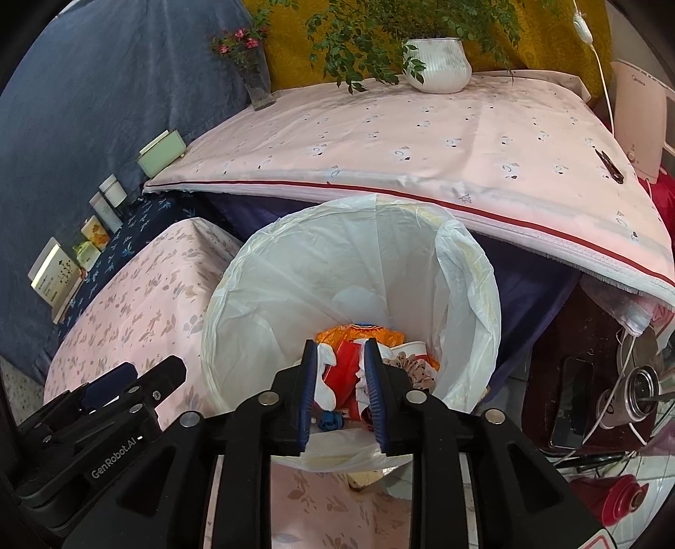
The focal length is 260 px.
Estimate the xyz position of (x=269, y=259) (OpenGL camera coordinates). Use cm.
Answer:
(-7.8, 2.7, -28.6)

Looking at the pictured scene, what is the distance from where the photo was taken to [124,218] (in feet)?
2.593

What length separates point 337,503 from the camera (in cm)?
17.8

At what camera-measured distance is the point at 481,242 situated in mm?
227

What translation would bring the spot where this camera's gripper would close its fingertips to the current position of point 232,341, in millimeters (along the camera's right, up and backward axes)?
(-104, -19, -103)

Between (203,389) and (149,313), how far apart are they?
7.24 inches

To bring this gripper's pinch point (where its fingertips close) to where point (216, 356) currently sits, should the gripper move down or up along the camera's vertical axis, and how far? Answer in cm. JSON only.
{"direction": "down", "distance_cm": 2.7}

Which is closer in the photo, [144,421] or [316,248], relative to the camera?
[144,421]

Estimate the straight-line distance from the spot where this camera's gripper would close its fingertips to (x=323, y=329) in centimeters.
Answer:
25.9

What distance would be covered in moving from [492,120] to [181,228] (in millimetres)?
571

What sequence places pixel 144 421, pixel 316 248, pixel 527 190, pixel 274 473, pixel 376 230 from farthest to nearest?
pixel 316 248, pixel 376 230, pixel 527 190, pixel 274 473, pixel 144 421

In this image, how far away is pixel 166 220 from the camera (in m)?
0.678

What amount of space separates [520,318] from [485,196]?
0.403m

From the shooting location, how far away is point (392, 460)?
0.113 metres

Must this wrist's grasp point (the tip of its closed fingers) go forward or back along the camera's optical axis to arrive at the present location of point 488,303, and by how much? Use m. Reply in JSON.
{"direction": "forward", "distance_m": 0.021}

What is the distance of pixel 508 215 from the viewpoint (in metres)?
0.182

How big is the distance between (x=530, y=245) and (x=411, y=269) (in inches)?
5.38

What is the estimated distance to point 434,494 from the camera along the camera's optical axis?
0.041 m

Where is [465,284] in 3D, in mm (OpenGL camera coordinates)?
(97, 0, -184)

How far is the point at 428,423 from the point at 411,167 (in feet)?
0.813

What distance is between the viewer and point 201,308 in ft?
0.870

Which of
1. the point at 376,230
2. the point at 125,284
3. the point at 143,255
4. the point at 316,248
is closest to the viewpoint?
the point at 376,230

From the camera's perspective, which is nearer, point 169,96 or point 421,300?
point 421,300

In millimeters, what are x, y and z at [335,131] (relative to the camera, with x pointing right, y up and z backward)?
(-6, 253, -385)

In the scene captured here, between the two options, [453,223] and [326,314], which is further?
[326,314]

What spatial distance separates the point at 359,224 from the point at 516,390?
33.47 inches

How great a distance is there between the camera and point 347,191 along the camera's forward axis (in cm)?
27.7
